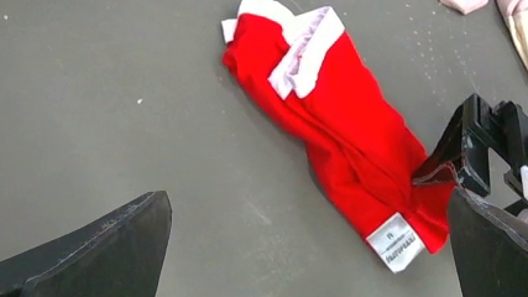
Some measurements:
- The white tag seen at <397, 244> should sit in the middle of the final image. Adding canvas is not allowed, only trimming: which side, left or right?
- left
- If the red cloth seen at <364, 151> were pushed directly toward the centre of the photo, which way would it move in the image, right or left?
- left
